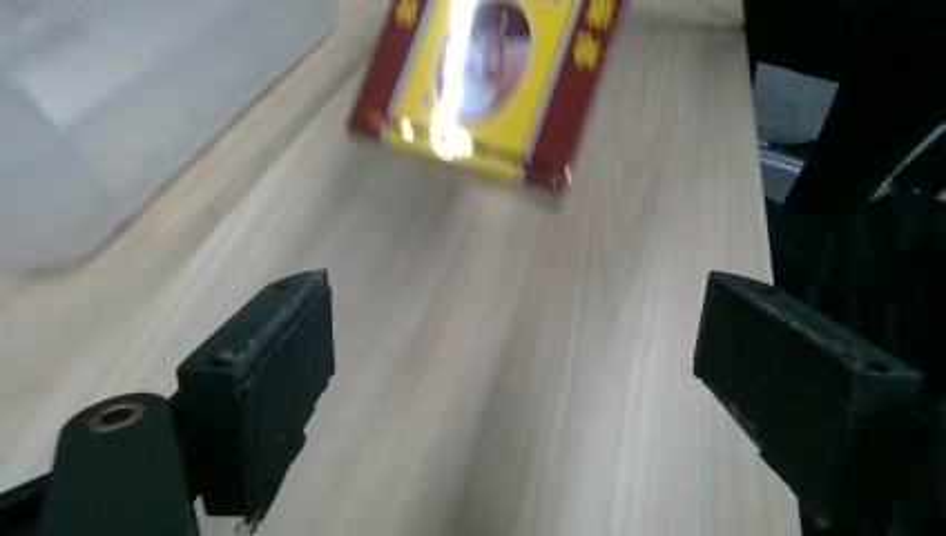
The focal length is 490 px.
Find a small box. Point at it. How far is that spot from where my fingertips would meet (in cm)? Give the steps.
Where the fingertips would meet: at (514, 300), depth ≈ 11.4 cm
Small box: at (485, 72), depth ≈ 15.4 cm
Ahead = object depth - fingertip depth = 15.4 - 11.4 = 4.0 cm
Right of the fingertips ≈ -0.6 cm
Down from the fingertips ≈ -7.0 cm
Straight-line distance = √(ahead² + right² + down²) = √(4.0² + (-0.6)² + (-7.0)²) = 8.1 cm
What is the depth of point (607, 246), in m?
0.213
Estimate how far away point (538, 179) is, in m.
0.152
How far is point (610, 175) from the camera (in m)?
0.241
